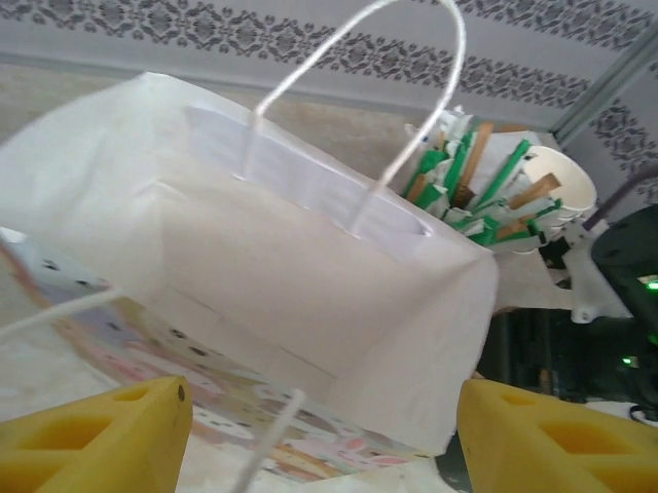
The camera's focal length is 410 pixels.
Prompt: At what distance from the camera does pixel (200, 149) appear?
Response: About 245 millimeters

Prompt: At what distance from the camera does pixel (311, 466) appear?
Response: About 261 millimeters

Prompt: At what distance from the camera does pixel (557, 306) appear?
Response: About 584 millimeters

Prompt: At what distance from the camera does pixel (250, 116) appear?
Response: About 217 millimeters

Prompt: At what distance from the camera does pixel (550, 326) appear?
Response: About 284 millimeters

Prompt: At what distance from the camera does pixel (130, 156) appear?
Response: About 246 millimeters

